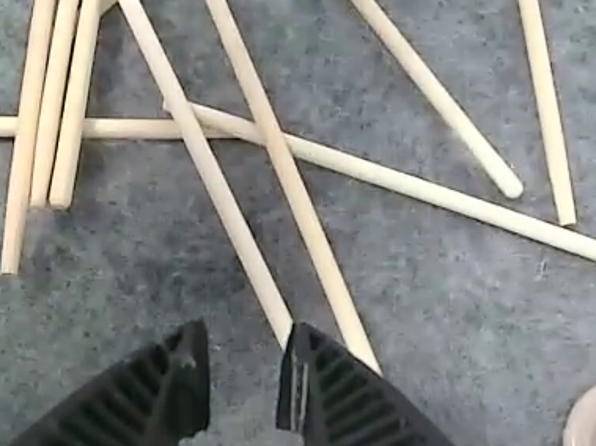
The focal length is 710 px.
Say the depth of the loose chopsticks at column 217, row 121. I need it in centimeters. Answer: ~21 centimeters
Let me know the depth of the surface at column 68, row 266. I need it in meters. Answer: ~0.19 meters
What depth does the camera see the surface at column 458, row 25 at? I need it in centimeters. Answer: ~23 centimeters
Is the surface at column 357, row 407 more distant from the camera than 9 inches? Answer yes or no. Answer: No
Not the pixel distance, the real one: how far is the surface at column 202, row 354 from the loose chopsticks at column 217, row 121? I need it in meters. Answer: ~0.10 meters
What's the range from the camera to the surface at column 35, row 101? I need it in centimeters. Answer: ~20 centimeters
